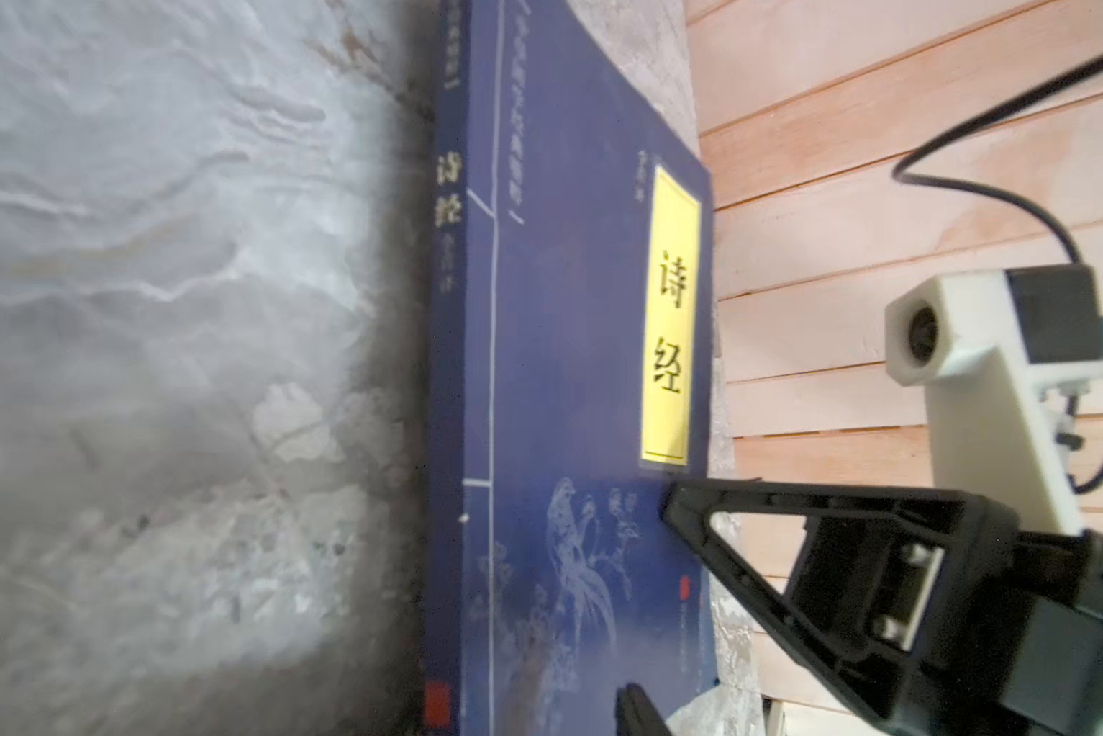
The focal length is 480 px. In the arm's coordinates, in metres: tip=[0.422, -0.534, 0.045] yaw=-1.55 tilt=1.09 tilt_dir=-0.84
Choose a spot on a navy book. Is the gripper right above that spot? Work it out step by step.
Navy book: pixel (571, 294)
Where the gripper would land: (515, 702)
Gap right in the picture ≈ 0.015 m
Gap up in the picture ≈ 0.084 m
Picture right, in the arm's axes = (cos(yaw), sin(yaw)) = (cos(-1.55), sin(-1.55)) = (0.021, -1.000)
Picture up, in the arm's axes = (-sin(yaw), cos(yaw)) = (1.000, 0.021)
Move = gap right × picture right + gap up × picture up = 0.015 × (0.021, -1.000) + 0.084 × (1.000, 0.021) = (0.084, -0.013) m
New position = tip + move = (0.422, -0.534) + (0.084, -0.013) = (0.506, -0.547) m
Distance to move = √(0.084² + (-0.013)²) = 0.085 m
Lined up (within 0.02 m)? 0.085 ≥ 0.02, so no
